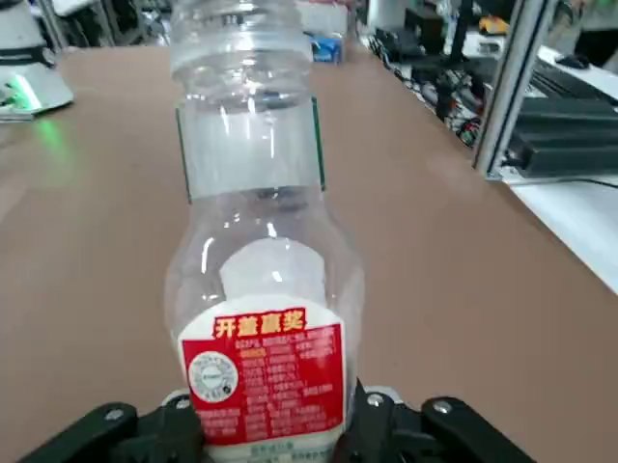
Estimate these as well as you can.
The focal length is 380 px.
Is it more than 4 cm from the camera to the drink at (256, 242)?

Yes

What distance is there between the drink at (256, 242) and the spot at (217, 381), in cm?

3.5

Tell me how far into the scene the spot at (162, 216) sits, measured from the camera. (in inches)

24.0

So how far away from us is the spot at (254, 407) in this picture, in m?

0.090

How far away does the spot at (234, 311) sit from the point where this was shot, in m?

0.090

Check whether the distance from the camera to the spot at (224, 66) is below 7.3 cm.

No

